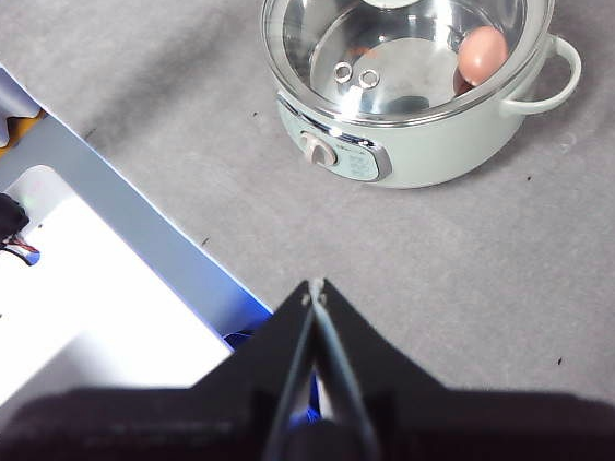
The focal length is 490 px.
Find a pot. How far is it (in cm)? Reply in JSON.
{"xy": [366, 21], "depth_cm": 51.9}
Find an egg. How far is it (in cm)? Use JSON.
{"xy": [483, 54], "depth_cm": 44.0}
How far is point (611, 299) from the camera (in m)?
0.415
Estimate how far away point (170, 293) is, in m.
0.504
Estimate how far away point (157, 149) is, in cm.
57.3
